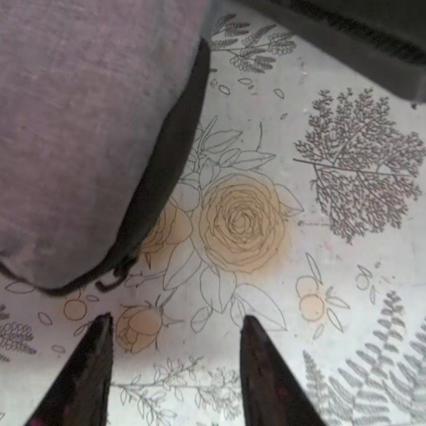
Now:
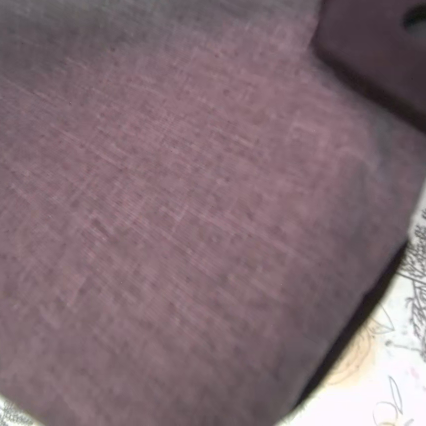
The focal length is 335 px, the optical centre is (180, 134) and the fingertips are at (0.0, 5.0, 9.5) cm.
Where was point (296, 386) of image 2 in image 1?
[127, 161]
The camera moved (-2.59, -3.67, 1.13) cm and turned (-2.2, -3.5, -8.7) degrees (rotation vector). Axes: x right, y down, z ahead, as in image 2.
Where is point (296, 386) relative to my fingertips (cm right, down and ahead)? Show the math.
Same point in image 1: (127, 161)
Lens distortion: small
Without the rotation = (127, 161) rotated by (2.2, 3.5, 8.7) degrees = (145, 141)
Disparity in y = 141 − 386 = -245 px
Pixels from centre = 141 − 134 = 7 px
Depth = (focal length × move down − pixels from centre × move ahead) / disparity = (335 × (-3.67) − 7 × 1.13) / (-245) = (-1229.45 − 7.91) / (-245) = -1237.36 / (-245) = 5.1 cm
Right of the camera ≈ 1.8 cm
Down from the camera ≈ 3.6 cm
Offset = (right, down, depth) − fingertips = (1.8, 3.6, 5.1) − (0.0, 5.0, 9.5) = (1.8, -1.4, -4.4) cm
Would closing now pinch that exact spot? no
